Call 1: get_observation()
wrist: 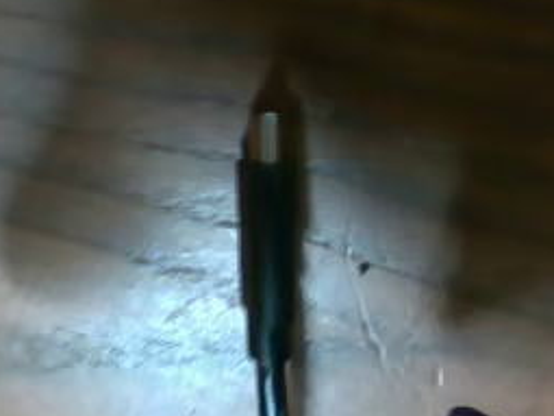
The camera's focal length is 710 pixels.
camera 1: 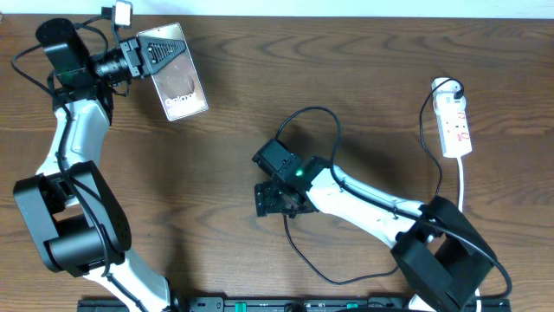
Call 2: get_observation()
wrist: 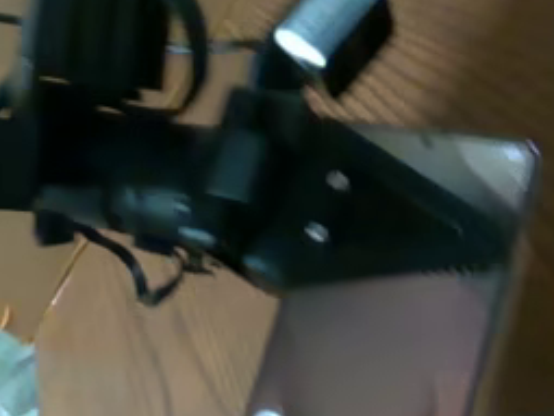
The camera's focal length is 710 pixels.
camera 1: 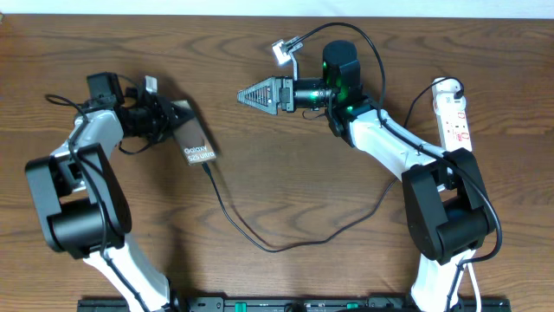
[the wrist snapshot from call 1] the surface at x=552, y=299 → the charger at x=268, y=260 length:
0.040 m
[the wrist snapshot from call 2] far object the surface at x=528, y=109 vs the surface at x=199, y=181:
the surface at x=528, y=109
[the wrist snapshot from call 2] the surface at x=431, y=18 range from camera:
0.476 m
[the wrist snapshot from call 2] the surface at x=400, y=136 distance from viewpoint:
0.278 m
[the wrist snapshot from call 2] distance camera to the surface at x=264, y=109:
0.267 m
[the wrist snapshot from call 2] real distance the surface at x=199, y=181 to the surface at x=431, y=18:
0.255 m
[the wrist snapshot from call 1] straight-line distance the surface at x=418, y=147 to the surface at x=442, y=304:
0.024 m
